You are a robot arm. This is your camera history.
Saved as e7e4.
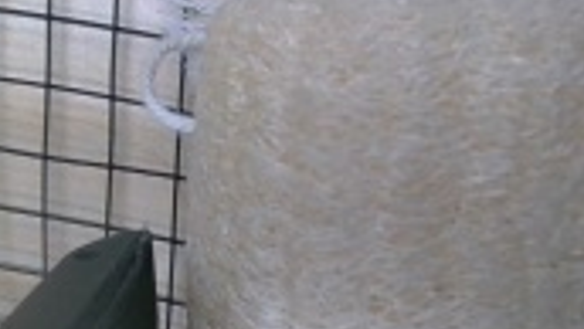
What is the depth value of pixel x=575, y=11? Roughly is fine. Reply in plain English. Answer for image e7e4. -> The camera sees pixel x=575, y=11 at a depth of 0.06 meters.
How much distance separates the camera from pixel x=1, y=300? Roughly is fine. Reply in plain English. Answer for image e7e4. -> Along the camera's viewing axis, pixel x=1, y=300 is 0.16 meters out.
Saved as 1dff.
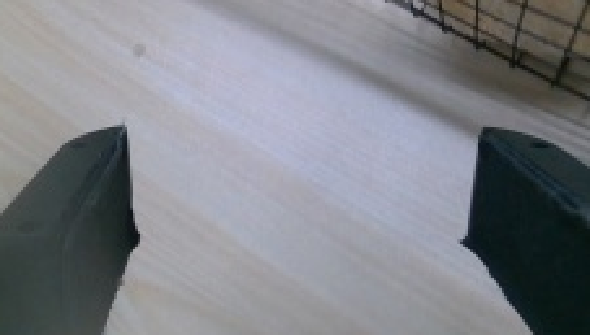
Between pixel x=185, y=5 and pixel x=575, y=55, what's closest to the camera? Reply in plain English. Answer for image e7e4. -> Checking pixel x=185, y=5 against pixel x=575, y=55, the one with less depth is pixel x=575, y=55.
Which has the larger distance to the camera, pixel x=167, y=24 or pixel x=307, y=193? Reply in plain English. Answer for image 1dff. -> When pixel x=167, y=24 and pixel x=307, y=193 are compared by camera distance, the farther is pixel x=167, y=24.
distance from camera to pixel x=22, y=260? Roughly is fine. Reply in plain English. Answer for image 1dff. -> Measured from the camera, pixel x=22, y=260 is 0.07 meters away.
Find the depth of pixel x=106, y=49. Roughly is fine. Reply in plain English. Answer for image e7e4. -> Pixel x=106, y=49 has a depth from the camera of 0.14 meters.
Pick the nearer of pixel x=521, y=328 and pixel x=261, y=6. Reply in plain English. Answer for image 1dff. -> Comparing how far pixel x=521, y=328 and pixel x=261, y=6 are from the camera, the nearer is pixel x=521, y=328.
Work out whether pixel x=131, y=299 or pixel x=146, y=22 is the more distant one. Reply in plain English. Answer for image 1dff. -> Between pixel x=131, y=299 and pixel x=146, y=22, the greater distance from the camera belongs to pixel x=146, y=22.
